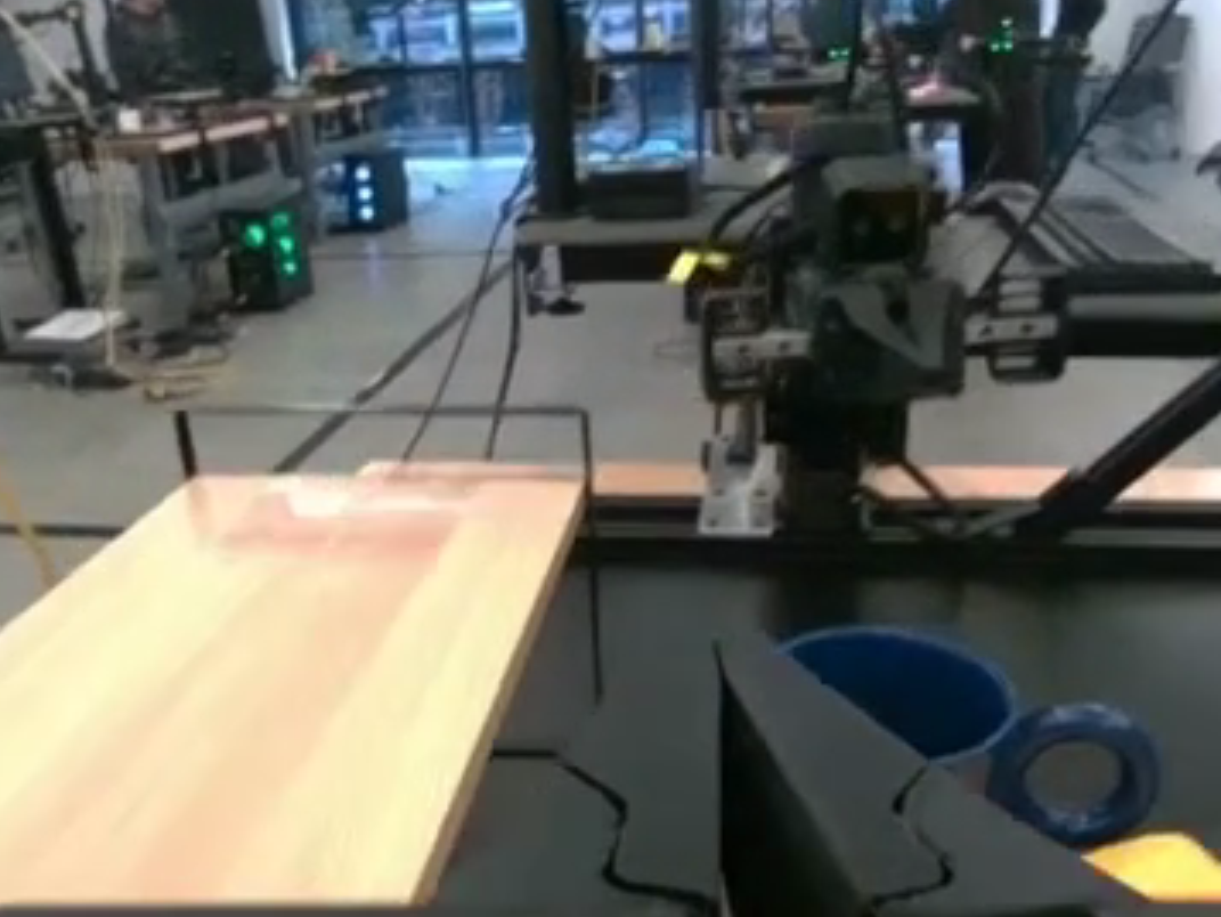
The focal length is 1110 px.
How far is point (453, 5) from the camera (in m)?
5.445
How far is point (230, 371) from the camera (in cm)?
426.8
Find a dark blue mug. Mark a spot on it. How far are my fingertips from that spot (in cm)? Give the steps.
Where the fingertips would meet: at (713, 683), depth ≈ 11.0 cm
Dark blue mug: at (911, 679), depth ≈ 48.4 cm
Forward = object depth − fingertip depth = 48.4 − 11.0 = 37.4 cm
Right of the fingertips ≈ 12.1 cm
Down from the fingertips ≈ 6.4 cm
Straight-line distance = √(forward² + right² + down²) = √(37.4² + 12.1² + 6.4²) = 39.8 cm
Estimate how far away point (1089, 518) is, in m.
0.744
